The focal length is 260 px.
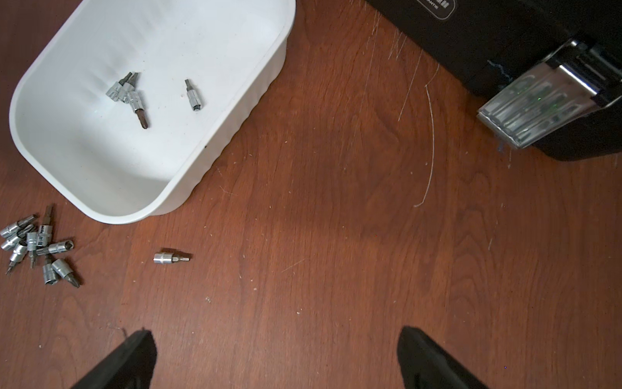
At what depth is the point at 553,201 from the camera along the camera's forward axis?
263mm

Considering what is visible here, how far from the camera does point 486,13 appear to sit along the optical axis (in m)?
0.207

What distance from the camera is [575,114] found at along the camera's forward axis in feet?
0.672

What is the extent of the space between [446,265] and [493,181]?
8.5cm

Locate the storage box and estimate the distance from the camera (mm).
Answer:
(241, 102), 211 mm

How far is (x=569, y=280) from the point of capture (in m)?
0.254

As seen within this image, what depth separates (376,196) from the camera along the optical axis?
25.5 centimetres

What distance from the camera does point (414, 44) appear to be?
0.906ft

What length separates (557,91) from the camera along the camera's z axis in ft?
0.661

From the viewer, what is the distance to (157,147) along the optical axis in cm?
24.9

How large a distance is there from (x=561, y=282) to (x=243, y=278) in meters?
0.281

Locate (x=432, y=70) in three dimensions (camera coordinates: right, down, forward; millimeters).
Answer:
(117, -113, 273)

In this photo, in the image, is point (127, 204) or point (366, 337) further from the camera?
point (366, 337)

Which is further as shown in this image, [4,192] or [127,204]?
[4,192]

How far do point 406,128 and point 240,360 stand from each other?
256mm

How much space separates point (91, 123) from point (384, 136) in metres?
0.300

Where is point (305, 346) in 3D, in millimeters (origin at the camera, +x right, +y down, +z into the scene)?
(-6, 128, 233)
